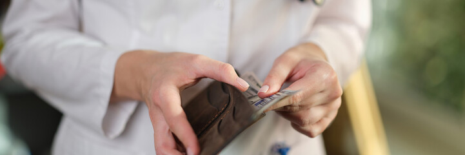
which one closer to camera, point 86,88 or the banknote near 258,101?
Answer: The banknote near 258,101
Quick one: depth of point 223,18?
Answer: Approximately 0.614 m
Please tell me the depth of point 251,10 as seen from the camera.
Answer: Approximately 0.628 m
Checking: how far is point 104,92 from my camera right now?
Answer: Approximately 0.594 m
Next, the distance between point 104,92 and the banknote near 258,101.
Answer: Approximately 0.268 m
